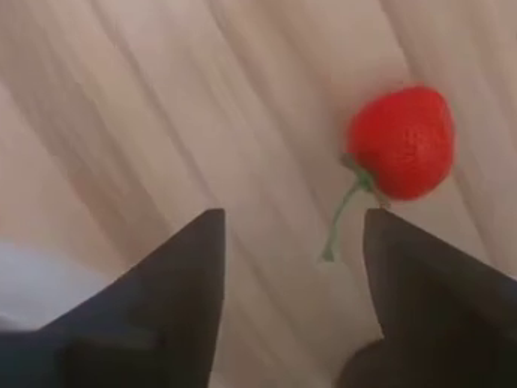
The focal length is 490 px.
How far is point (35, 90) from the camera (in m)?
0.19
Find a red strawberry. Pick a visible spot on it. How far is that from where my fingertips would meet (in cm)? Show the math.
Where the fingertips would meet: at (304, 224), depth ~ 10.9 cm
Red strawberry: at (402, 144), depth ~ 16.7 cm
Ahead = object depth - fingertip depth = 16.7 - 10.9 = 5.8 cm
Right of the fingertips ~ 3.9 cm
Down from the fingertips ~ -1.7 cm
Straight-line distance = sqrt(ahead**2 + right**2 + down**2) = sqrt(5.8**2 + 3.9**2 + (-1.7)**2) = 7.2 cm
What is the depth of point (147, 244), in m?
0.21
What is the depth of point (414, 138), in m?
0.17
